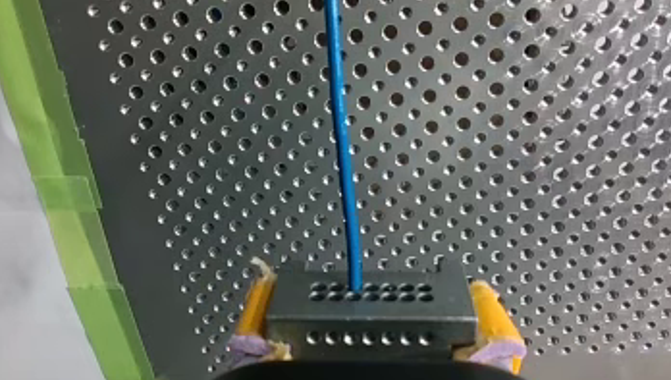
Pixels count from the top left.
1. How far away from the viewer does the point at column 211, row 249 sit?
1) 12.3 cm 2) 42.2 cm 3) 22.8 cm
2
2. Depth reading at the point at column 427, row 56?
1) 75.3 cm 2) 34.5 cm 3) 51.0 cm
2
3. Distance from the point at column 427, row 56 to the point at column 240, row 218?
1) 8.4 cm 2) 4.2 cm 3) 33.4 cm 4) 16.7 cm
4
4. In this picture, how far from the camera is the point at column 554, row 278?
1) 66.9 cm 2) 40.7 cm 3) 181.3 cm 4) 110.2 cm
2
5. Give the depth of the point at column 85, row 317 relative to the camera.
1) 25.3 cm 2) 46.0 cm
2
